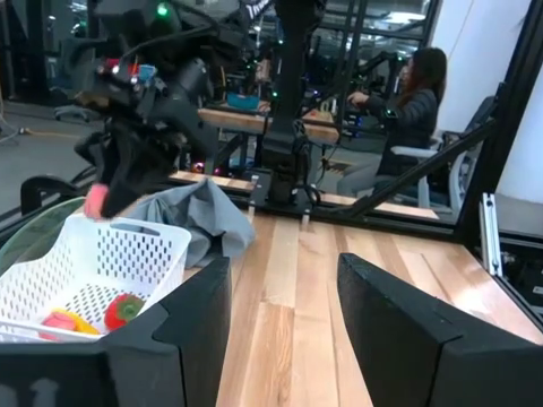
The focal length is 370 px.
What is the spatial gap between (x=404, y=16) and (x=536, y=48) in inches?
172.51

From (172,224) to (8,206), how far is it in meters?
2.568

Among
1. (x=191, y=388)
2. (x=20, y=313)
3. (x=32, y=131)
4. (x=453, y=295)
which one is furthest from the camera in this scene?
(x=32, y=131)

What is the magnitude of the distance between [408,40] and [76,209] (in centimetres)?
481.9

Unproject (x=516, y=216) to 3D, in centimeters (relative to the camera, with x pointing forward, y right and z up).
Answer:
(350.0, 225.7, -12.0)

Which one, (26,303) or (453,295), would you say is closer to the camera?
(26,303)

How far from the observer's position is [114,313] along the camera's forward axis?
35.6cm

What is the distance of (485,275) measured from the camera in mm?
624

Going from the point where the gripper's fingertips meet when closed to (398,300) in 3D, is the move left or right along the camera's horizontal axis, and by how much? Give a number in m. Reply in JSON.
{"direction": "right", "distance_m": 0.022}

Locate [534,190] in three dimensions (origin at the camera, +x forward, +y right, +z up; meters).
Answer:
(4.016, 2.774, 0.138)

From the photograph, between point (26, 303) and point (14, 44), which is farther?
point (14, 44)

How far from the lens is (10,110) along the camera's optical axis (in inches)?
183.82

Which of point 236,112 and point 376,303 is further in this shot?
point 236,112

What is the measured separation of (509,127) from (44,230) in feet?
2.384

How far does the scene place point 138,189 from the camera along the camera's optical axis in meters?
0.332

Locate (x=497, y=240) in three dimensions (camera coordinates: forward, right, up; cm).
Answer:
(65.6, 39.1, -6.4)

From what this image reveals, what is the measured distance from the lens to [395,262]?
2.032 feet

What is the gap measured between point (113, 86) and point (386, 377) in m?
0.296

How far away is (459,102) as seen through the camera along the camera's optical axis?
419.2 cm

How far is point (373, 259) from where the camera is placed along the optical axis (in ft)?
2.022

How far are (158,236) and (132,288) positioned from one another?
7.5 centimetres

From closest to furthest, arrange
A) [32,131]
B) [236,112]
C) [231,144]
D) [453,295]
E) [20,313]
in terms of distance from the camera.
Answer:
1. [20,313]
2. [453,295]
3. [236,112]
4. [231,144]
5. [32,131]

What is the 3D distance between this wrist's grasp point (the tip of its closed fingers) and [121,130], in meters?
0.258

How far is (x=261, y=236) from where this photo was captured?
63.6 cm

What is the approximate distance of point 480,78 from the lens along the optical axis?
405.1 cm

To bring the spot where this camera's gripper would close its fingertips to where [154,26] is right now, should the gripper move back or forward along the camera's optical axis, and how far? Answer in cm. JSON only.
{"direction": "forward", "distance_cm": 21.5}

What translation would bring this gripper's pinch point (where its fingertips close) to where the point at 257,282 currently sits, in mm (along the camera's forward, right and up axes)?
(390, -24, -87)
